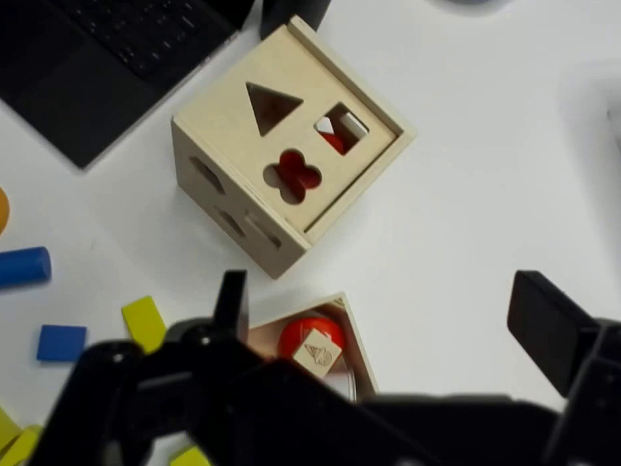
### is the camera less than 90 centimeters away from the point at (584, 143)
Yes.

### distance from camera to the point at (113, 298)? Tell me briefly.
Somewhere near 44.7 centimeters.

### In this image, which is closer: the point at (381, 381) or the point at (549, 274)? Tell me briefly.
Looks like the point at (381, 381).

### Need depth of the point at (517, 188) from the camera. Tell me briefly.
Around 58.7 centimeters.

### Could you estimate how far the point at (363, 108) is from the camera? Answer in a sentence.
It's about 41.3 centimeters away.

